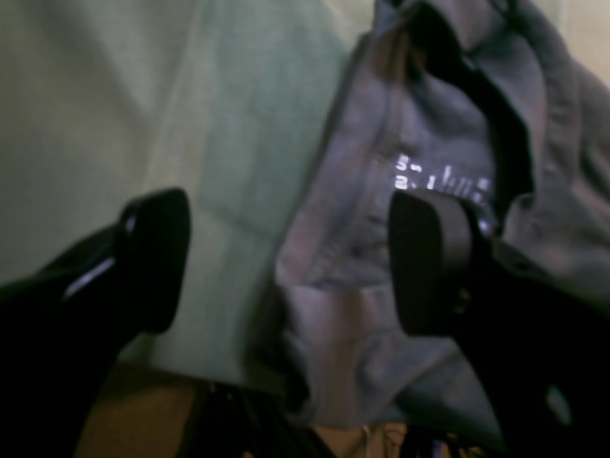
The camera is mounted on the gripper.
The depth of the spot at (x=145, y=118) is 0.160 metres.
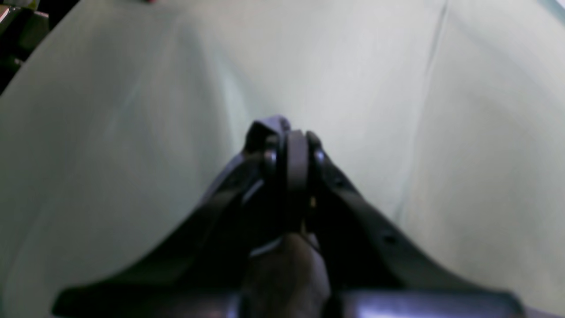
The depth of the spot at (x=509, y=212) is 0.197 metres.
